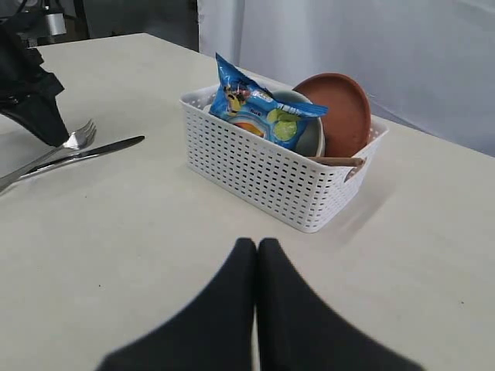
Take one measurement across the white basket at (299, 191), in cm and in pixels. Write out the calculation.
Actual size ~ 21.3 cm
Opposite edges: (187, 141), (361, 181)
Size in the image = sqrt((361 - 187)**2 + (181 - 141)**2) = 179 px
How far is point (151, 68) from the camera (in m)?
0.803
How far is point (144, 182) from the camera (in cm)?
46.0
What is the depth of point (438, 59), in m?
0.823
